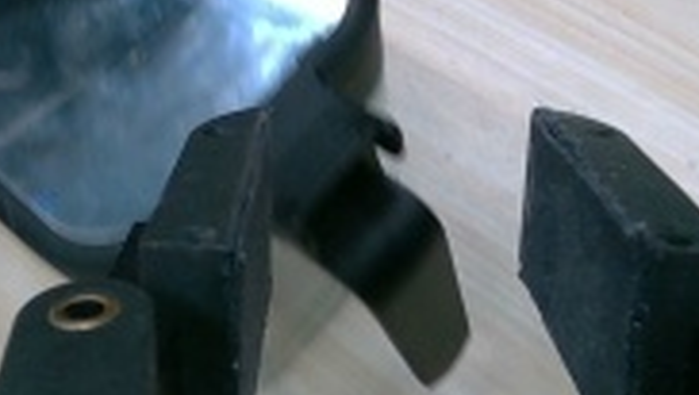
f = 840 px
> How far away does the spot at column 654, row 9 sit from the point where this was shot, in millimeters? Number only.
231
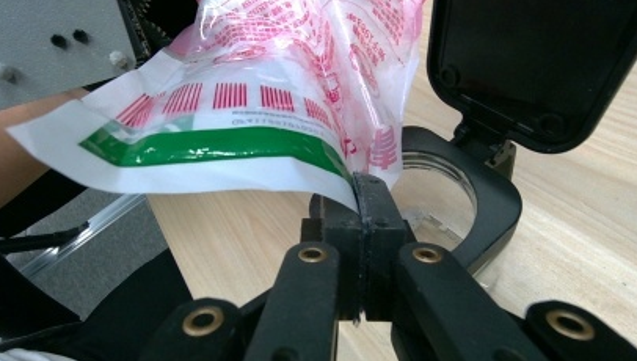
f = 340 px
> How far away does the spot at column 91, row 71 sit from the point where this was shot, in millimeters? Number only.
120
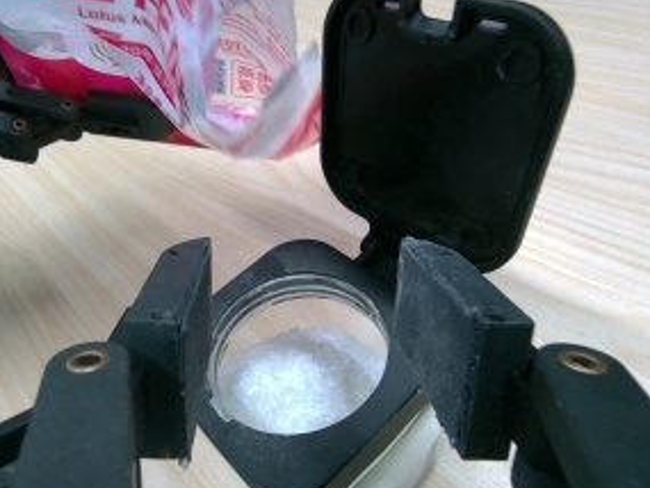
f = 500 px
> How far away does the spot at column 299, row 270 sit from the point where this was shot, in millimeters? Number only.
173
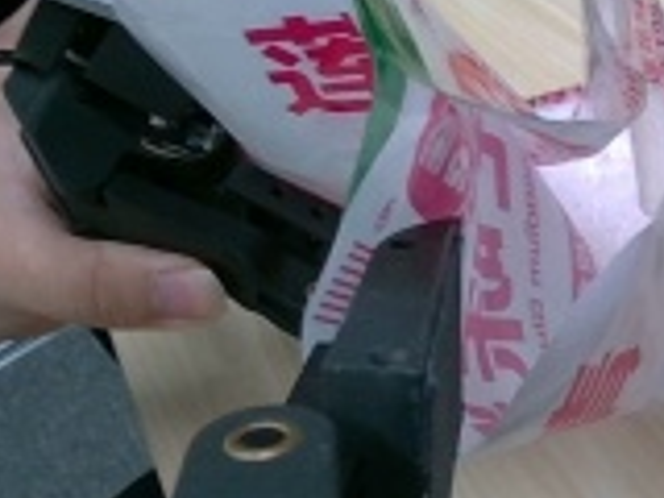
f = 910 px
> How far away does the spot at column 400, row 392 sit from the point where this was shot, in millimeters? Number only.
74
